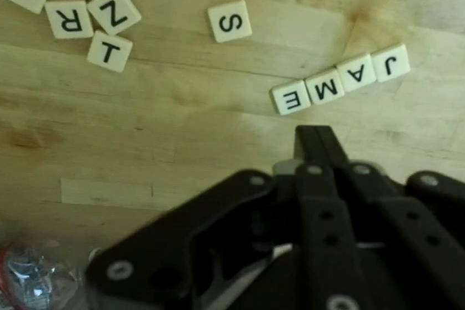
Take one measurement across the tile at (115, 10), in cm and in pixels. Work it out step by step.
Physical span ≈ 2.0 cm
Opposite edges: (98, 23), (131, 0)
Apparent span = √((131 − 98)² + (23 − 0)²) = 40 px
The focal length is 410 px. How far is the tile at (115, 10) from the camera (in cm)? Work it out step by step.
Distance from the camera = focal length × physical span / apparent span = 410 × 2.0 / 40 = 20.5 cm
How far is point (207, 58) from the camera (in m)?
0.215
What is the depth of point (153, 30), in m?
0.204
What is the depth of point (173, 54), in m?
0.212
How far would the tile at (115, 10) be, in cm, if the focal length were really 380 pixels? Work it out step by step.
Distance from the camera = focal length × physical span / apparent span = 380 × 2.0 / 40 = 19.0 cm
